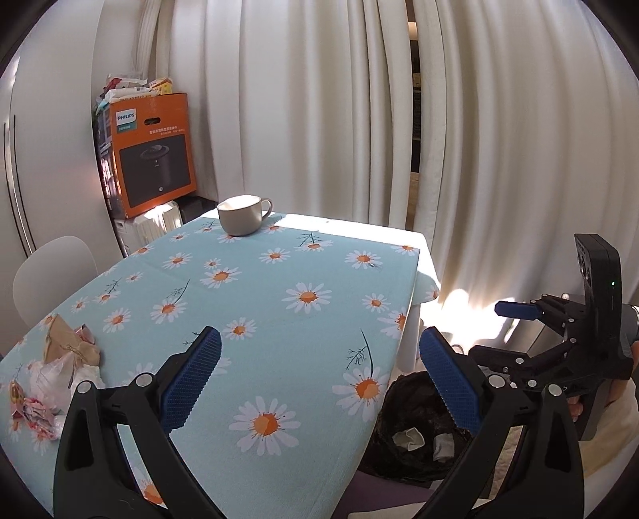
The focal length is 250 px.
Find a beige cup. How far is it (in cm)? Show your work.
Pixel: (241, 215)
Endpoints: (219, 220), (262, 211)
Size in the image = sqrt((262 - 219)**2 + (220 - 211)**2) = 44 px
Actual size ~ 9.5 cm
Distance from the camera = focal length * actual size / size in the image = 250 * 9.5 / 44 = 54.0 cm
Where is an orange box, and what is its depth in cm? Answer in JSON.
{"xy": [153, 151], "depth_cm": 85.4}
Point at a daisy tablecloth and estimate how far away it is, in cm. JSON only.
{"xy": [279, 279], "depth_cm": 37.6}
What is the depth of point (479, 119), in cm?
53.0
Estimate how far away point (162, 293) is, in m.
0.35
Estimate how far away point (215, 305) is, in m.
0.32
